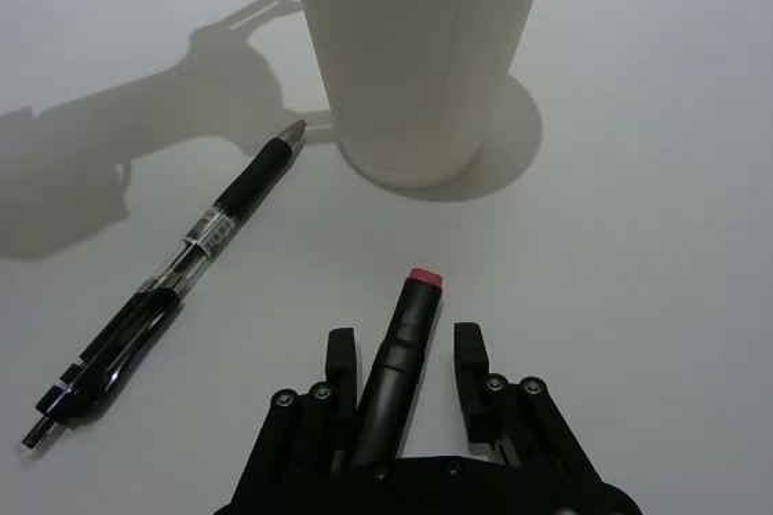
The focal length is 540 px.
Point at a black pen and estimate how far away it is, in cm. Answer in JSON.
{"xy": [84, 391], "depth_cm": 16.7}
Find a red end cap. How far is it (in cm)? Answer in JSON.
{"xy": [418, 274], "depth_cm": 19.2}
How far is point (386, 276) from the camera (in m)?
0.202
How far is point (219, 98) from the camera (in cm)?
25.9
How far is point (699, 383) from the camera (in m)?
0.183
